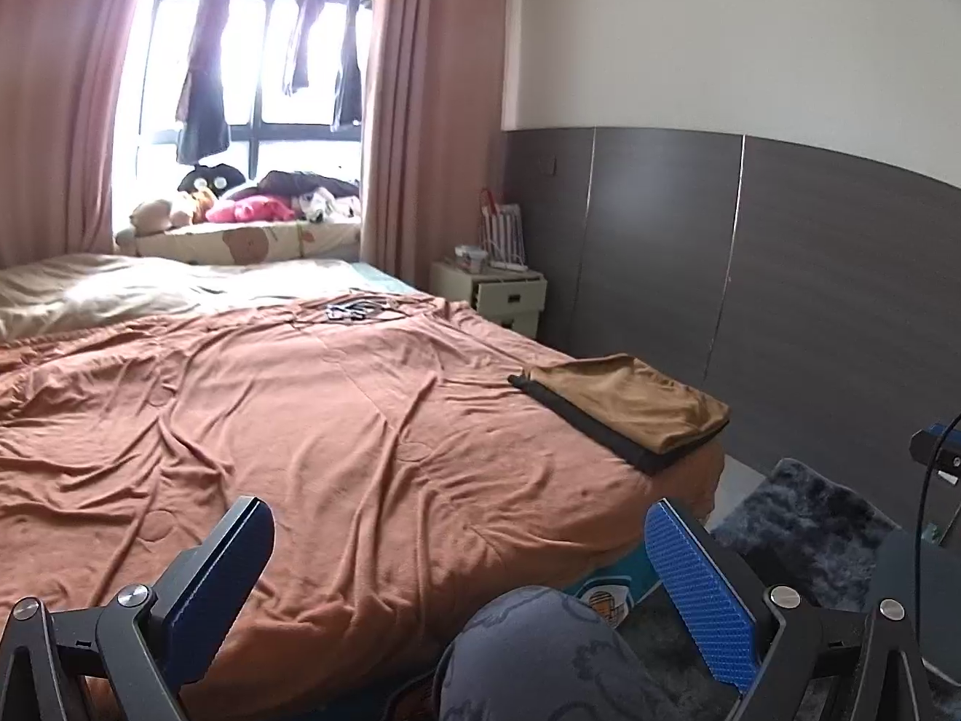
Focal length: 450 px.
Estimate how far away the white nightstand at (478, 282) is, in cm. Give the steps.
Physical size ≈ 53.4 cm
Opposite edges: (433, 264), (542, 308)
Size in the image = √((542 - 433)² + (308 - 264)²) = 118 px
Distance = focal length · physical size / size in the image = 450 · 53.4 / 118 = 203.6 cm
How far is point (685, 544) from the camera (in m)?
0.105
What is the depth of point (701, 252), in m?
1.374
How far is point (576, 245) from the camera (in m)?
1.852
